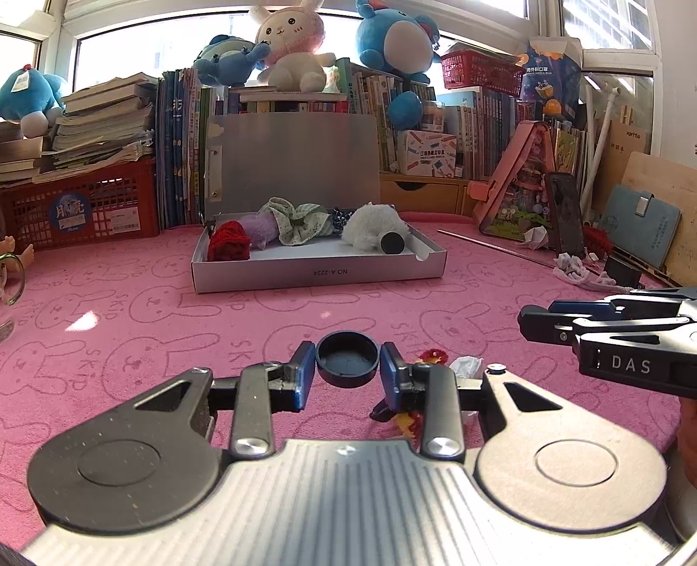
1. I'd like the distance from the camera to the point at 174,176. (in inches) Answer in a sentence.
From the viewpoint of this photo, the point at 174,176 is 19.7 inches away.
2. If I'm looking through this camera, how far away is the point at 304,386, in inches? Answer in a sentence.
From the lens, the point at 304,386 is about 4.3 inches away.
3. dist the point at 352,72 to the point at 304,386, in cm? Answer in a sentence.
The actual distance between the point at 352,72 and the point at 304,386 is close to 66.1 centimetres.
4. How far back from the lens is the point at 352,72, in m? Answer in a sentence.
In camera coordinates, the point at 352,72 has a depth of 0.587 metres.
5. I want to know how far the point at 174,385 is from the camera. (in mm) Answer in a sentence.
Measured from the camera, the point at 174,385 is 82 millimetres away.
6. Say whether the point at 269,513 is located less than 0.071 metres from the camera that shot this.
Yes
